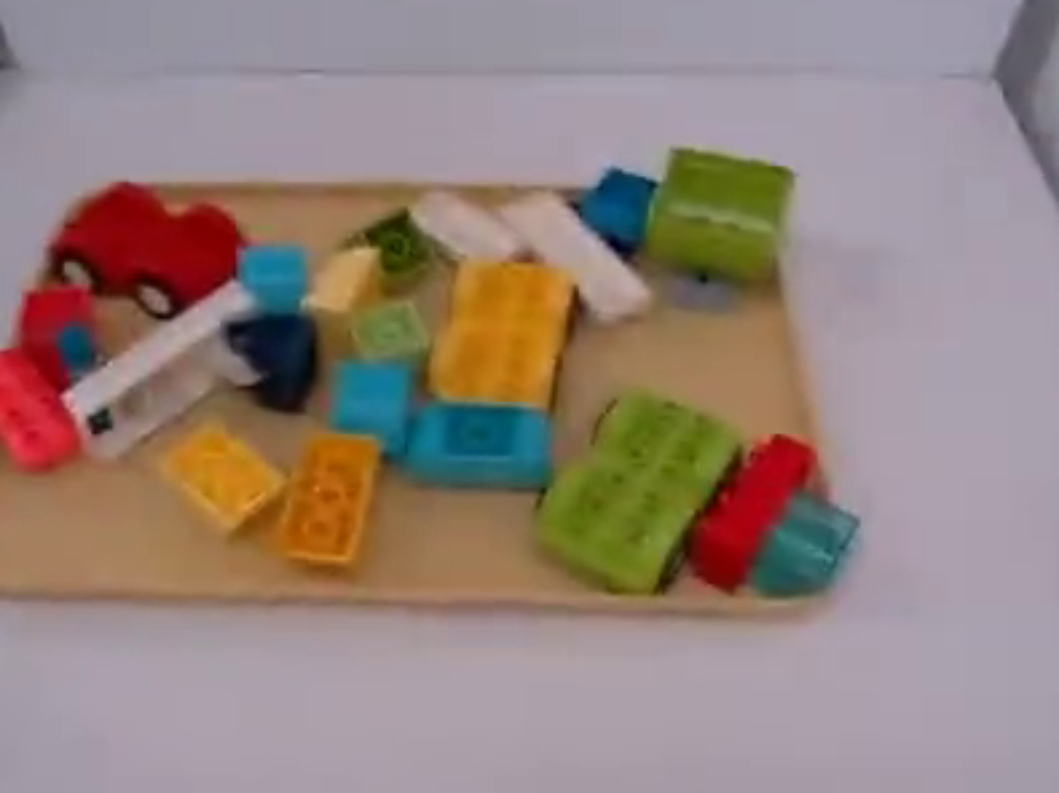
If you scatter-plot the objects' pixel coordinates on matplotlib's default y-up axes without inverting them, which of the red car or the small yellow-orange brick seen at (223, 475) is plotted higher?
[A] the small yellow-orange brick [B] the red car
[A] the small yellow-orange brick

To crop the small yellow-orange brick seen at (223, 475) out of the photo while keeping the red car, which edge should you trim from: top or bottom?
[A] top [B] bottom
[B] bottom

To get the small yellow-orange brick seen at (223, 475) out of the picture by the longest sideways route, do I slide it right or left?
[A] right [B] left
[A] right

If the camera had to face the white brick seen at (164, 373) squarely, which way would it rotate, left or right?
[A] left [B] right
[A] left

